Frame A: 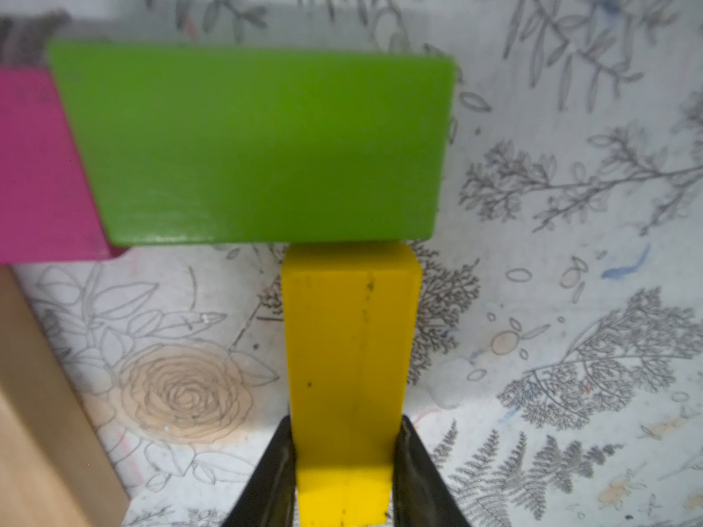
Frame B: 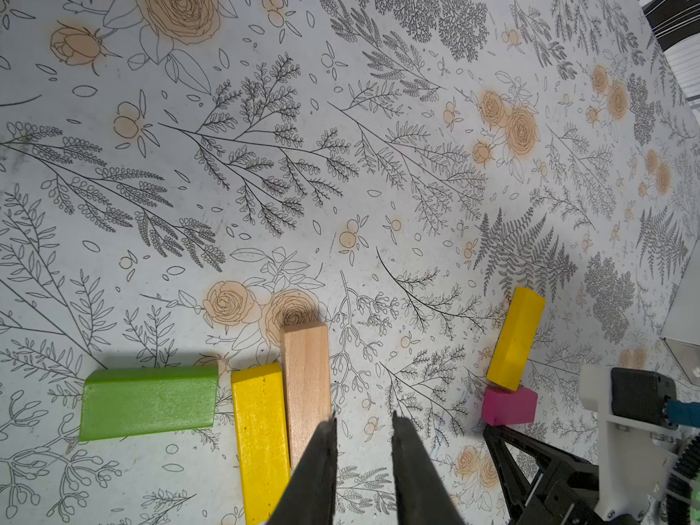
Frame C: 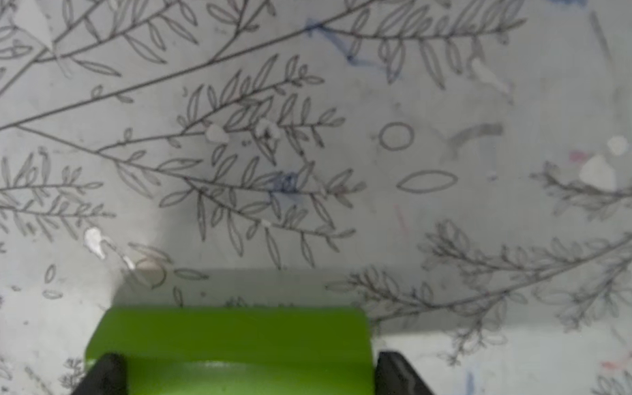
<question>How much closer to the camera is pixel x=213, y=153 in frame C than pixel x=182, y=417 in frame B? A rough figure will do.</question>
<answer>77 mm.</answer>
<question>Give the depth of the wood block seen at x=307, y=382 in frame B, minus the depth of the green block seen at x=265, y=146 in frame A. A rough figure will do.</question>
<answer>148 mm.</answer>
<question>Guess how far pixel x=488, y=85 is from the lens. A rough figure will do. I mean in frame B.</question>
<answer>257 mm.</answer>
